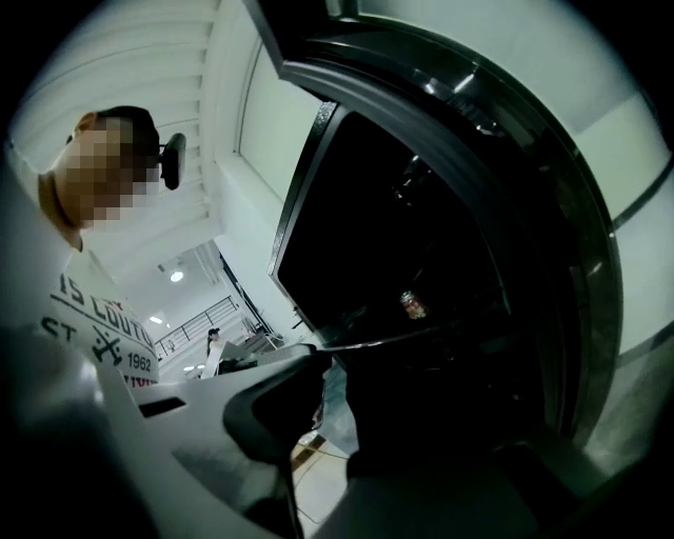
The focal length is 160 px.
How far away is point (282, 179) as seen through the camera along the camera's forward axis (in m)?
0.996

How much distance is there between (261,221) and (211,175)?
1177 mm

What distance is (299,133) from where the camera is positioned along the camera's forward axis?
0.729m

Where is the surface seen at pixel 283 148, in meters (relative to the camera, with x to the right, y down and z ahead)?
(-0.360, -0.811, 0.858)

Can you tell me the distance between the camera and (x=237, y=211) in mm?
1232

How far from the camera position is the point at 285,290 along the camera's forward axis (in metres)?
0.332

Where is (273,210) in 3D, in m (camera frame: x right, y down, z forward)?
(-0.460, -0.440, 1.029)

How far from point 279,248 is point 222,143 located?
178.0cm

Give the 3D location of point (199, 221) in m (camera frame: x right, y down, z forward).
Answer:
(-1.931, -0.709, 1.736)

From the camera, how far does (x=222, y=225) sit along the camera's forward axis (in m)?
1.843

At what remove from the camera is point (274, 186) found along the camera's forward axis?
3.583 feet

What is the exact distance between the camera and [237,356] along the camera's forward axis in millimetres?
169

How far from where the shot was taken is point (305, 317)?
0.322 metres

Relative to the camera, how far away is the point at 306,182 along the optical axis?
165mm
